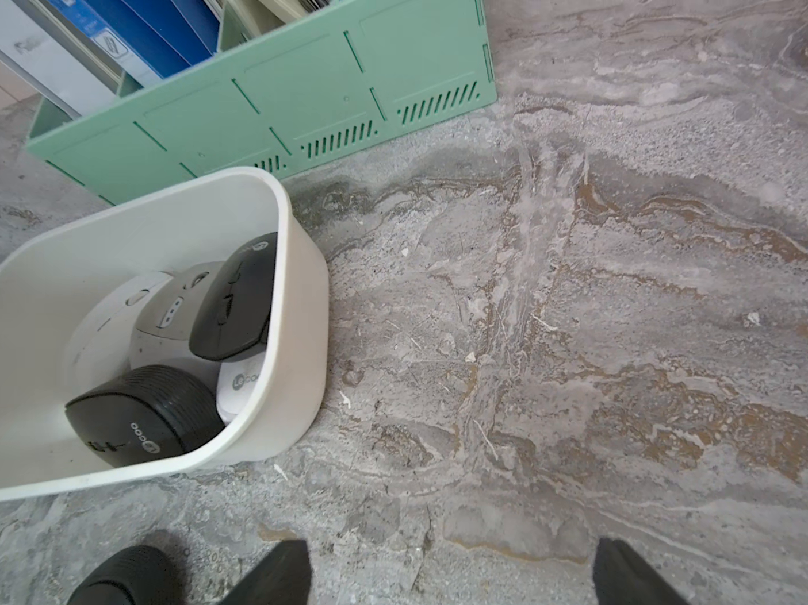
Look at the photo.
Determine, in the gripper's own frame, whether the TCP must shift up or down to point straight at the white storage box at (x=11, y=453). down
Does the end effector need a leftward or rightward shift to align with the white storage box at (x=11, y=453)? left
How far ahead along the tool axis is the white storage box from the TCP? roughly 125mm
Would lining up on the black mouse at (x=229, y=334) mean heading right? no
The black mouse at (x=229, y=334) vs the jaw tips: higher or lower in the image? higher
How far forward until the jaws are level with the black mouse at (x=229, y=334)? roughly 127mm
